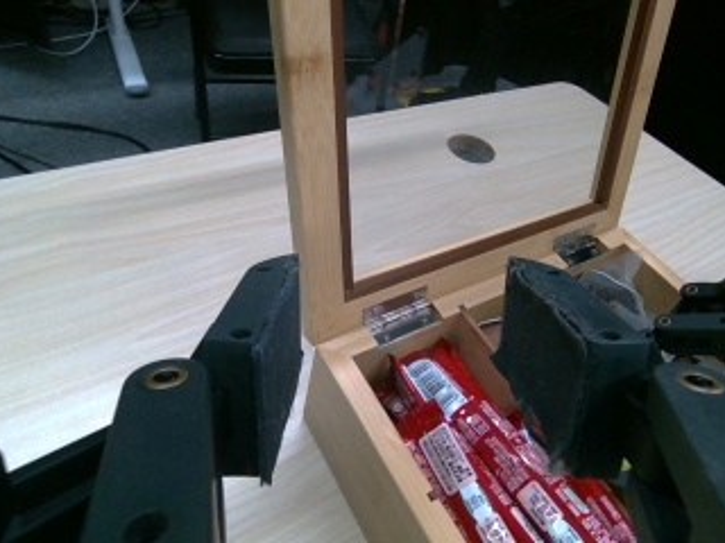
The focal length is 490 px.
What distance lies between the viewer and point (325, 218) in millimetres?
201

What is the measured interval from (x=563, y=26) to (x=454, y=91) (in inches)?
2.84

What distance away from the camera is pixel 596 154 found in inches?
11.58

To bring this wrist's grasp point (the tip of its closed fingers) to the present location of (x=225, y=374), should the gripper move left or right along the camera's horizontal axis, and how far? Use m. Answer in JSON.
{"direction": "left", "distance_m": 0.030}

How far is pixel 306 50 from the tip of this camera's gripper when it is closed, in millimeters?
102

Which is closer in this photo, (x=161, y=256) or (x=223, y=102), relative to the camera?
(x=161, y=256)

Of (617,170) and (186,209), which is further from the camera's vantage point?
(186,209)

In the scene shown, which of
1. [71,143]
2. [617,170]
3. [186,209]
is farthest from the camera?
[71,143]

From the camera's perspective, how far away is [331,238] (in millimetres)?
208

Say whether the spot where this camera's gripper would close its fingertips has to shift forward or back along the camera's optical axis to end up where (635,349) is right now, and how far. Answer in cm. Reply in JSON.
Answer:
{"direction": "back", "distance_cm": 4.0}

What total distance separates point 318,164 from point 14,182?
296mm

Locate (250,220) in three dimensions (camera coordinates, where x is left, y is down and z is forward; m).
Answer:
(0.086, -0.039, 0.375)

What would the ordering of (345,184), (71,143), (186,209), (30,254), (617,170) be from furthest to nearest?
(71,143) → (186,209) → (30,254) → (617,170) → (345,184)

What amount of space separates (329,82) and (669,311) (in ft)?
0.833

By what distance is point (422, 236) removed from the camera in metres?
0.246

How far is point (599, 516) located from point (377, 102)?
18.6 centimetres

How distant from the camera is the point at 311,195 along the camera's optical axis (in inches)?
7.61

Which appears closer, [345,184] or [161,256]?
[345,184]

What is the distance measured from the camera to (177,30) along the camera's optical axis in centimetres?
185.7

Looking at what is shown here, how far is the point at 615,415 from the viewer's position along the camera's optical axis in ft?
0.248

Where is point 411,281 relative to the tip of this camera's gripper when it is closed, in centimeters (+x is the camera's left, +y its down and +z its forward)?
(-1.5, -0.2, 13.2)

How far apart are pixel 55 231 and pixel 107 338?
10.1 centimetres

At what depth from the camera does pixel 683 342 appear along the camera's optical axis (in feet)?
0.744

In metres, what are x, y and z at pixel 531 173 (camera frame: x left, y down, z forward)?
(-0.093, -0.055, 0.272)

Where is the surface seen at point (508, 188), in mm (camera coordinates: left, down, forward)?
(-79, -45, 267)

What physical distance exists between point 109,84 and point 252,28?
2.432 feet

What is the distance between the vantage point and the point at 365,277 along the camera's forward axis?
234mm
